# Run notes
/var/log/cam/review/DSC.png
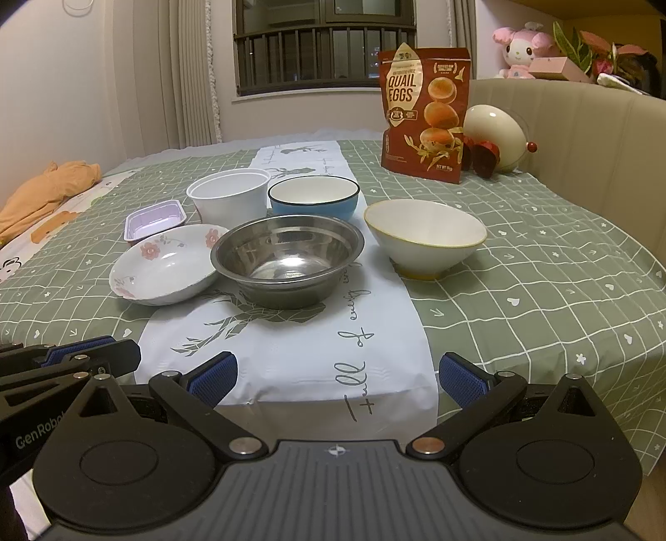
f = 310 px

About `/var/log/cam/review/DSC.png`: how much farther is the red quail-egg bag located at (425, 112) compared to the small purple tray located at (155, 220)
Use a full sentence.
Behind the small purple tray located at (155, 220), at a greater camera distance, sits the red quail-egg bag located at (425, 112), by 11.4 cm.

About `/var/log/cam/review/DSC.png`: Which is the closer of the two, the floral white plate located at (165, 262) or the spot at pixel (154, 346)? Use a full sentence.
Comparing the floral white plate located at (165, 262) and the spot at pixel (154, 346), the smaller distance from the camera belongs to the spot at pixel (154, 346).

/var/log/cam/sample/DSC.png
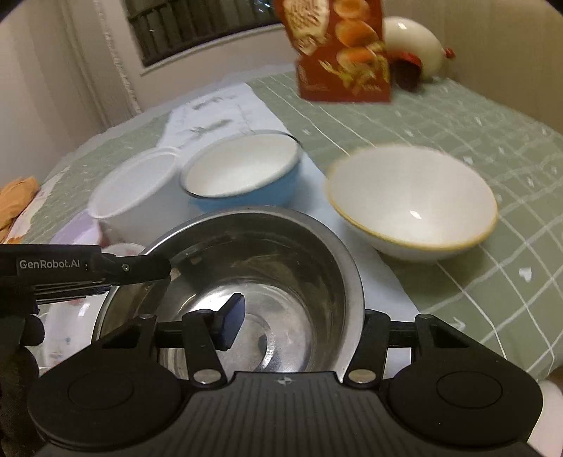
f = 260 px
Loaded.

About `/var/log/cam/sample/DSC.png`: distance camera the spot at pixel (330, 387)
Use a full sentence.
The spot at pixel (330, 387) is at a depth of 5.2 cm.

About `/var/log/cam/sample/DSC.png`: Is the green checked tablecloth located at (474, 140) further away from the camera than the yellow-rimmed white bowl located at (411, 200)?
Yes

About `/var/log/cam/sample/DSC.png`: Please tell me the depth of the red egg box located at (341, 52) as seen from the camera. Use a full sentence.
The distance from the camera to the red egg box located at (341, 52) comes out to 47.1 cm.

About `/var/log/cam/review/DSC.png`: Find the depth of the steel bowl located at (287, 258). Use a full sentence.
The distance from the camera to the steel bowl located at (287, 258) is 39.4 cm.

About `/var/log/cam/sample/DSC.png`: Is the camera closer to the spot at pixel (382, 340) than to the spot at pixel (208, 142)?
Yes

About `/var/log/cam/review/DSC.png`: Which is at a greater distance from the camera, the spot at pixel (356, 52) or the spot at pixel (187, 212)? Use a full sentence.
Comparing the spot at pixel (356, 52) with the spot at pixel (187, 212), the object at greater depth is the spot at pixel (356, 52).

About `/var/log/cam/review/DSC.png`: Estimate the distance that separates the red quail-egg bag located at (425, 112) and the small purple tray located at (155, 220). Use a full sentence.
The estimated distance from the small purple tray located at (155, 220) to the red quail-egg bag located at (425, 112) is 67.9 cm.

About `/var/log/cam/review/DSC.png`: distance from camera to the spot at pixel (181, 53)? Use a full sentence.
The camera sees the spot at pixel (181, 53) at a depth of 174.1 cm.

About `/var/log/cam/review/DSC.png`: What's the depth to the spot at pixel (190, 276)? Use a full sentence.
Along the camera's viewing axis, the spot at pixel (190, 276) is 38.7 cm out.

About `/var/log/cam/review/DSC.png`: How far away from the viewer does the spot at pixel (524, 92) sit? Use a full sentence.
The distance from the camera to the spot at pixel (524, 92) is 75.5 cm.

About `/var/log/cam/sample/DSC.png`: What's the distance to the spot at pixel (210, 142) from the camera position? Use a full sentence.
Along the camera's viewing axis, the spot at pixel (210, 142) is 51.7 cm out.

